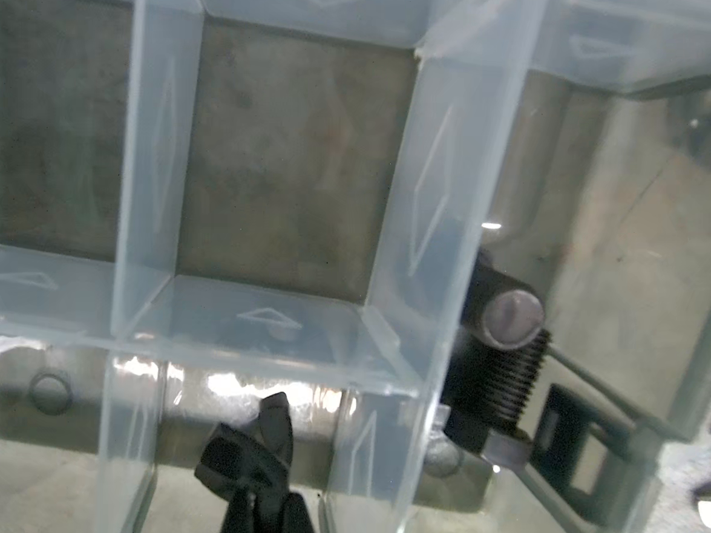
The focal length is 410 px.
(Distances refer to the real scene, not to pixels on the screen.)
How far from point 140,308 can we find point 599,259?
0.143 meters

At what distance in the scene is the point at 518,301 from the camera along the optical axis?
103mm

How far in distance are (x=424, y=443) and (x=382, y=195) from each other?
2.78 inches

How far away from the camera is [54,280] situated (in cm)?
9.2

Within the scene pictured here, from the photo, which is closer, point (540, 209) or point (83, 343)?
point (83, 343)

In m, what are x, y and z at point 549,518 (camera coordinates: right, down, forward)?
(0.055, 0.070, 0.135)

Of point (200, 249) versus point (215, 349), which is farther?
point (200, 249)

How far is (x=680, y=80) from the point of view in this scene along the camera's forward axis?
4.92 inches

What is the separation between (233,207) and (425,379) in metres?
0.074

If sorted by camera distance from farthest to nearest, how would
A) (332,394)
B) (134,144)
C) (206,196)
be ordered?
(332,394) > (206,196) > (134,144)

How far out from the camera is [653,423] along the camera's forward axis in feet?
0.367

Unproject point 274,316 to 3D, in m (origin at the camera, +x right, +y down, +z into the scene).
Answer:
(-0.022, 0.013, 0.107)

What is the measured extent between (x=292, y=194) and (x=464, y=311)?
0.191 feet

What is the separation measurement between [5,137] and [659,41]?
0.538 ft

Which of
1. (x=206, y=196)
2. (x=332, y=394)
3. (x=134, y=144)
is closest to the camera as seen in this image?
(x=134, y=144)

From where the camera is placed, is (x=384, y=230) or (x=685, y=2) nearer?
(x=685, y=2)

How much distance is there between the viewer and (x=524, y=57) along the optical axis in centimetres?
7.4

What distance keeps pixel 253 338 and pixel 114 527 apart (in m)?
0.058

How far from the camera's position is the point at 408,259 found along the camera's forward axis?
10.7 cm

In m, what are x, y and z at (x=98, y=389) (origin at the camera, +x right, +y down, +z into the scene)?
(-0.089, 0.040, 0.125)

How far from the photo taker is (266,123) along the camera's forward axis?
12.1cm

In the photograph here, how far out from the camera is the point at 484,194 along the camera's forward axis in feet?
0.258

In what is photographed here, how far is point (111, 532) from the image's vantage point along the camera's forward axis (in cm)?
8.7
